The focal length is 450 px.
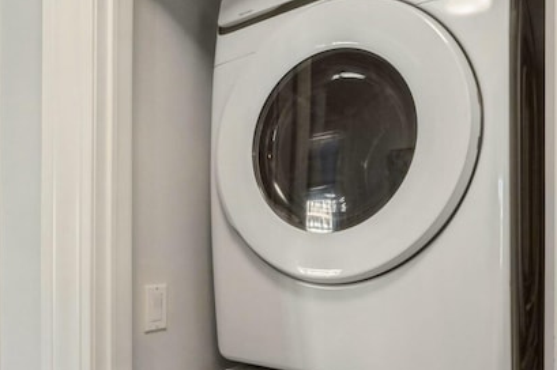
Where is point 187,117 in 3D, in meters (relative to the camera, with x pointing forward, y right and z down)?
(1.11, -0.22, -0.16)

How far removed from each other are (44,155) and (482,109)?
768 mm

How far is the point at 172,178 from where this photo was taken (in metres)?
1.05

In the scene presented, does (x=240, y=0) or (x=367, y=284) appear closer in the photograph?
(x=367, y=284)

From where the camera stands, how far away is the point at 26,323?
2.90ft

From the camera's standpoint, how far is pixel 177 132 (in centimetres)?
108

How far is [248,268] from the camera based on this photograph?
3.08ft

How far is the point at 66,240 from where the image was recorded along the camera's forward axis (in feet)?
2.66

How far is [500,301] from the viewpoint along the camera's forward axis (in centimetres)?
66

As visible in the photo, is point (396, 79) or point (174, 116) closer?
point (396, 79)

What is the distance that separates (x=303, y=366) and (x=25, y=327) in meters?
0.56

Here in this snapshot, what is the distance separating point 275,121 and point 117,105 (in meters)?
0.31

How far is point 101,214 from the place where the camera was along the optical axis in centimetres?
82

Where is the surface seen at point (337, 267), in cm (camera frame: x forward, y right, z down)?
(80, 11, 15)

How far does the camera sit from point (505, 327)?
661 millimetres

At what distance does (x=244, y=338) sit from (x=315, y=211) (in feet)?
1.04

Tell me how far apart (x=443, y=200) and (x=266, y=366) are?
1.66 feet

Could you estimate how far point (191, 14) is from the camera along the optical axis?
1156mm

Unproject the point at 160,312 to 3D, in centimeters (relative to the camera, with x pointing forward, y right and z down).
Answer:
(99, -26, 29)

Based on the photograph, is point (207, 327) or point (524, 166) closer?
point (524, 166)

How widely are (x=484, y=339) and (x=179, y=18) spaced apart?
0.96 metres
